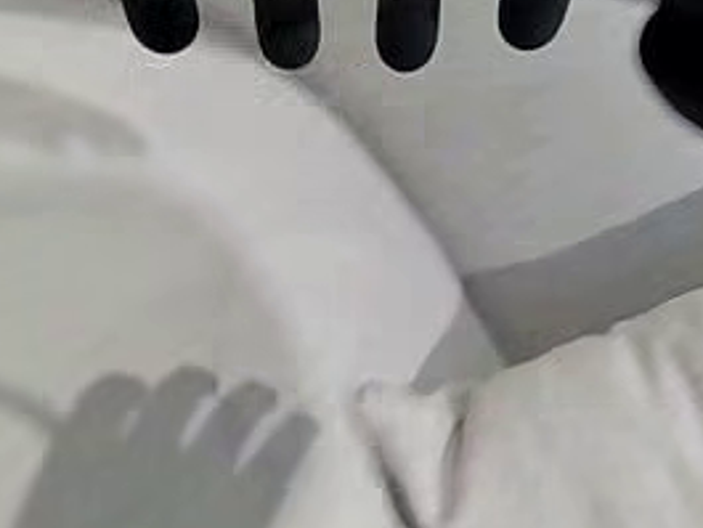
distance from camera to the spot at pixel x=136, y=163?
32.4 centimetres.
Work out how far the spot at pixel x=43, y=96 is from the spot at pixel x=285, y=401.
14.5 centimetres.
i need the depth for the spot at pixel x=194, y=473
29.3 centimetres.
In this picture, how far from the camera is the spot at pixel x=285, y=401?
33.0 centimetres.
Find the distance between the spot at pixel x=43, y=96 and the camera.
30.7 centimetres.
